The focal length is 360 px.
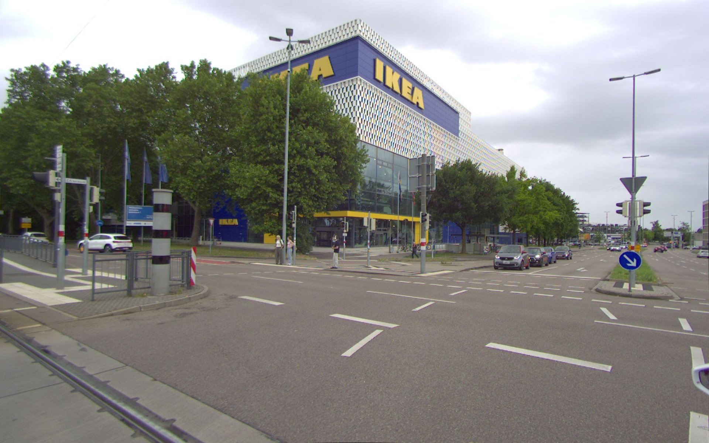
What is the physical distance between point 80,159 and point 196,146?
1100cm

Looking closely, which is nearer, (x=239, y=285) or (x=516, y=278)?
(x=239, y=285)

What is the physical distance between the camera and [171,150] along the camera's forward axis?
35.6 metres

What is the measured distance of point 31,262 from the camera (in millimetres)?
16190

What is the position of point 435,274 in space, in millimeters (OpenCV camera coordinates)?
(3601, 2232, 16702)

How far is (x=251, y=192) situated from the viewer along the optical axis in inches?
1279

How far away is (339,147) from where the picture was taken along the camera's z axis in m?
33.5

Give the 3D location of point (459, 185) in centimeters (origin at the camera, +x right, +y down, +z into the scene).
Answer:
(1144, -415, 4044)

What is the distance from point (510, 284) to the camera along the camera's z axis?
13075 mm

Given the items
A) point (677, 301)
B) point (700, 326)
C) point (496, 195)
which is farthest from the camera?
point (496, 195)

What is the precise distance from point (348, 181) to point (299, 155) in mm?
7433

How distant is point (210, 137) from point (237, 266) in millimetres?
25304

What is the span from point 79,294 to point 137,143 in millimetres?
42583

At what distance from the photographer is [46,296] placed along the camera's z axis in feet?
26.9

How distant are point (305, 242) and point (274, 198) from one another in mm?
5116

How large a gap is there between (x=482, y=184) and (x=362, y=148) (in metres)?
13.3

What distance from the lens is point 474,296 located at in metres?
9.92

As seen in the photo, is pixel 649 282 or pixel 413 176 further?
pixel 413 176

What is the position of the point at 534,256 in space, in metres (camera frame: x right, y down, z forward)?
(12.62, 2.20, 25.83)

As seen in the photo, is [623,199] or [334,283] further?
[623,199]

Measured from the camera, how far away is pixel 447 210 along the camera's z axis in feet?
134

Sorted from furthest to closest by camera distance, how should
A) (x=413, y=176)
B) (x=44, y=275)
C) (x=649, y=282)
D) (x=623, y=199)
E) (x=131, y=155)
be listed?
(x=131, y=155)
(x=413, y=176)
(x=649, y=282)
(x=623, y=199)
(x=44, y=275)

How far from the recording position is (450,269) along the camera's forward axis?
20.4 m
